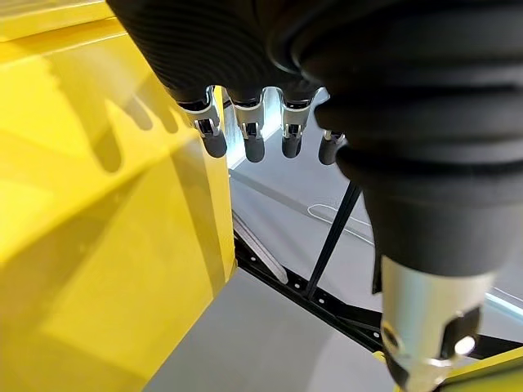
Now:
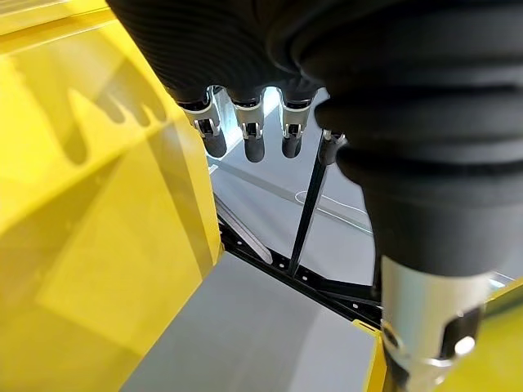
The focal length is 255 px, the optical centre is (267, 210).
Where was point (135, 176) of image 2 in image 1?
[154, 189]
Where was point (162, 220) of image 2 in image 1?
[178, 235]
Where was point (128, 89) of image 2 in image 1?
[154, 95]
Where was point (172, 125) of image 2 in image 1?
[197, 135]
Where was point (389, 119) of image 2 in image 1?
on the gripper
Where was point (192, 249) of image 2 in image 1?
[206, 265]
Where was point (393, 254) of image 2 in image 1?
on the gripper
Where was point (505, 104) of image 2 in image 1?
on the gripper
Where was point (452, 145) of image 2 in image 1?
on the gripper
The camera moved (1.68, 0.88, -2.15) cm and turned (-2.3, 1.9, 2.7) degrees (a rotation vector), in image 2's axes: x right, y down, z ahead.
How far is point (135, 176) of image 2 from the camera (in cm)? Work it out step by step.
Same point in image 1: (154, 189)
Lens distortion: small
Corrected for the turn = (154, 189) rotated by (2.3, -1.9, -2.7) degrees = (142, 184)
Disparity in y = 184 − 176 = 8 px, too small to triangulate
Estimated depth ≈ 22.6 cm
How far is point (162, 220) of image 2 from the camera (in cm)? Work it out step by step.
Same point in image 1: (178, 235)
Lens distortion: small
Corrected for the turn = (178, 235) rotated by (2.3, -1.9, -2.7) degrees = (170, 229)
Disparity in y = 229 − 220 = 9 px, too small to triangulate
Estimated depth ≈ 28.3 cm
